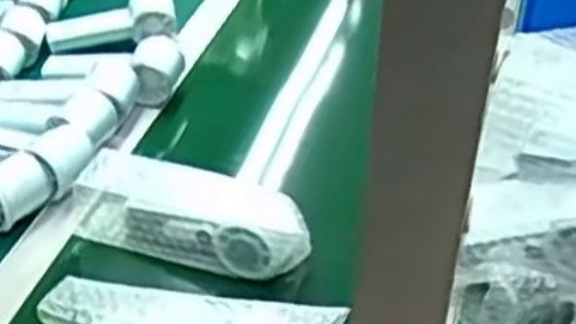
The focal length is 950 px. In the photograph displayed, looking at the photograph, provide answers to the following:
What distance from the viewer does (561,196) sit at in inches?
29.26

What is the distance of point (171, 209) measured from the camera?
82.9 cm

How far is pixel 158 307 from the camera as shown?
2.257ft

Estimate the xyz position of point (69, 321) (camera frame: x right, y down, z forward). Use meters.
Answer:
(-0.158, 0.115, 0.670)

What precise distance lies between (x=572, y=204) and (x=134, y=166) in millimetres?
369

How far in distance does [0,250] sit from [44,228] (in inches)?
2.72

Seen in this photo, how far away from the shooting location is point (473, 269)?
2.468ft

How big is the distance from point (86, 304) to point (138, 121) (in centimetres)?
36.7

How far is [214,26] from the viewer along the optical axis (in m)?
1.484

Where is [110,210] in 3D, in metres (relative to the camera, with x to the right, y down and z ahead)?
(-0.161, 0.044, 0.850)

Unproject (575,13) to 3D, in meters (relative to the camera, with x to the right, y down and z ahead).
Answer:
(0.274, -0.142, 0.960)

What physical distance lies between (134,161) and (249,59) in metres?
0.782

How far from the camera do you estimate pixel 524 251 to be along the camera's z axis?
2.445ft

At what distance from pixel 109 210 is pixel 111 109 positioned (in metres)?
0.136

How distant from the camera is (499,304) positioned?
0.750 m

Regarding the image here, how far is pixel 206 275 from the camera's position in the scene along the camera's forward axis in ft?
2.711

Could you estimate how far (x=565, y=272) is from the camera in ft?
2.409
